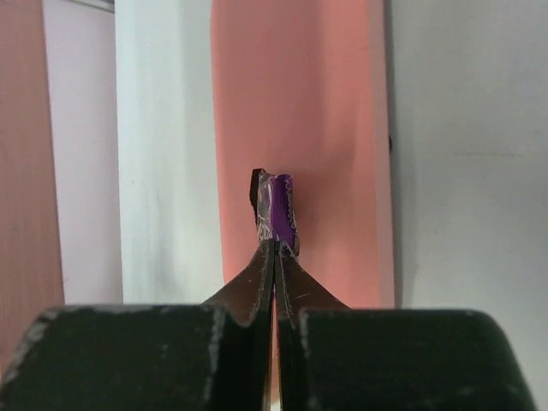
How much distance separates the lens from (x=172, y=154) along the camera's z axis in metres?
0.49

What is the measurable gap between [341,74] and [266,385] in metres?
0.18

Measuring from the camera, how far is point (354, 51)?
18.9 cm

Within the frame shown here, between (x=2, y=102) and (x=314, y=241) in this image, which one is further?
(x=314, y=241)

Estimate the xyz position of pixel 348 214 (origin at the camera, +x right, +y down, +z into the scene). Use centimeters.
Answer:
(4.2, 0.4, 20.1)

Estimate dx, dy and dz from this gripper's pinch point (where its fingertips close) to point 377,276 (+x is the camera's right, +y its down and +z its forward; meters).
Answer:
(0.057, 0.022, 0.038)

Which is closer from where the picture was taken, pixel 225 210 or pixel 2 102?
pixel 2 102

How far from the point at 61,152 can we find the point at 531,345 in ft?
2.66

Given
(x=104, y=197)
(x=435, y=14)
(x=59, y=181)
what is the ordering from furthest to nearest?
(x=104, y=197)
(x=59, y=181)
(x=435, y=14)

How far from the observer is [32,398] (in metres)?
0.03

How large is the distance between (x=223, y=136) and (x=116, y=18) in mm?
574

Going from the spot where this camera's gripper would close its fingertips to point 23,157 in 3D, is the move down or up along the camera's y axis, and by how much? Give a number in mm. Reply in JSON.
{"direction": "up", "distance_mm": 30}

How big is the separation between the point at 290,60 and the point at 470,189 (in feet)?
0.47

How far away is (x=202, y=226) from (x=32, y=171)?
0.34 metres

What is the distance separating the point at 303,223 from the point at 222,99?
0.492 ft

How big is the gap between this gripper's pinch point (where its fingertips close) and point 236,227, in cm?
15.5

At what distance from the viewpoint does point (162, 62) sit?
0.50m

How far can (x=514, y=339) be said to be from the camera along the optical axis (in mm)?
159

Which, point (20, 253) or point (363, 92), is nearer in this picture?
point (20, 253)

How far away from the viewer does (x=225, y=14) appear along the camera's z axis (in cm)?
29.2

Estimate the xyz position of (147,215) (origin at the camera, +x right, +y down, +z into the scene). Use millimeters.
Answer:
(-231, 13, 594)

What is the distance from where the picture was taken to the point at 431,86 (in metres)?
0.18

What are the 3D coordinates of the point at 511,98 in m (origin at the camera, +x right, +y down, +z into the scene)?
(0.109, -0.051, 0.154)

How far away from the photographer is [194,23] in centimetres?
40.6

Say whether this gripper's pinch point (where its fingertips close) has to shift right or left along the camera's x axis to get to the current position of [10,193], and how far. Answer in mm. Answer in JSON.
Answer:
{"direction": "left", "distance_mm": 67}

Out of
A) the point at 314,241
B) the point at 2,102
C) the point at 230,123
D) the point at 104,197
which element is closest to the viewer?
the point at 2,102

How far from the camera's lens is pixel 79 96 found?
0.70 metres
